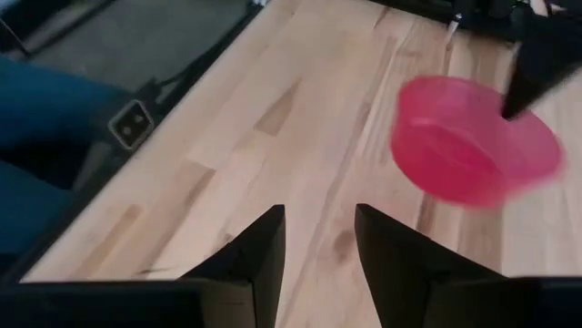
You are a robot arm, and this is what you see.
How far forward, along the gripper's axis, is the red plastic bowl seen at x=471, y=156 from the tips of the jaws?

12.1 centimeters

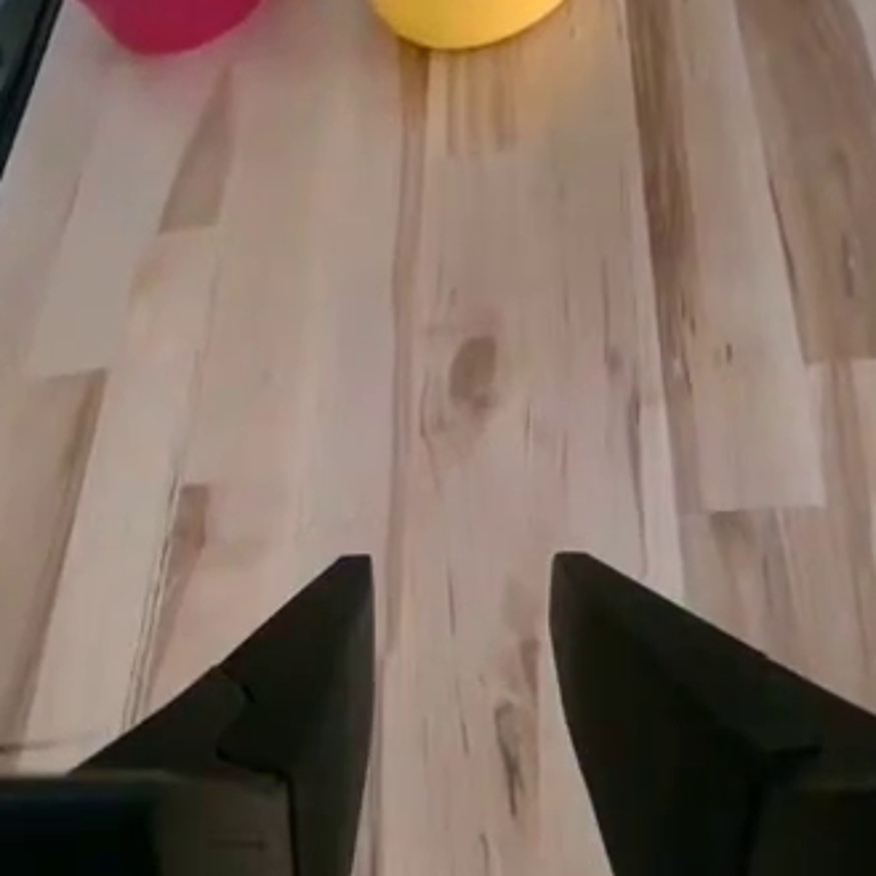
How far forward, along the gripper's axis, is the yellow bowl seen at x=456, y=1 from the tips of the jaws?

31.0 centimeters

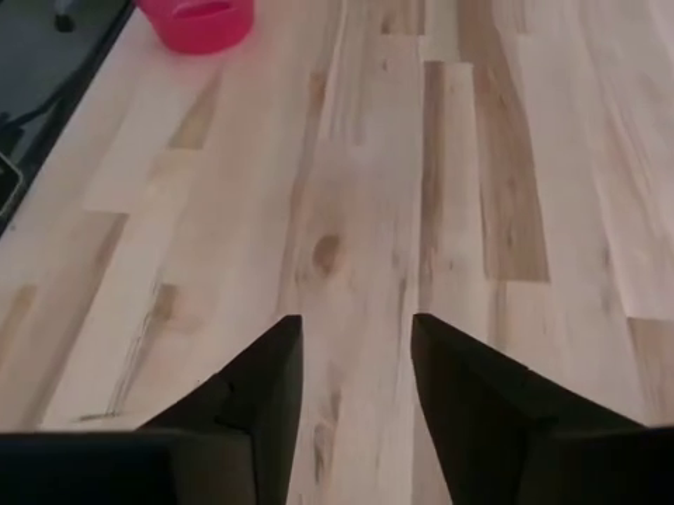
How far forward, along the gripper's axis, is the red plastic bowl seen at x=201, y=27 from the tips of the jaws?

38.4 centimeters

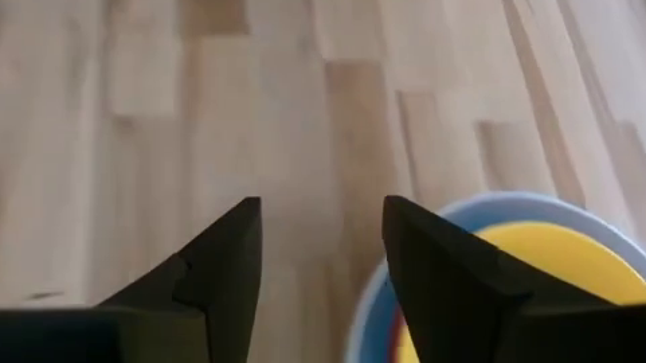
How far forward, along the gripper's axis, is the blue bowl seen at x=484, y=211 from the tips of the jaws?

7.2 centimeters

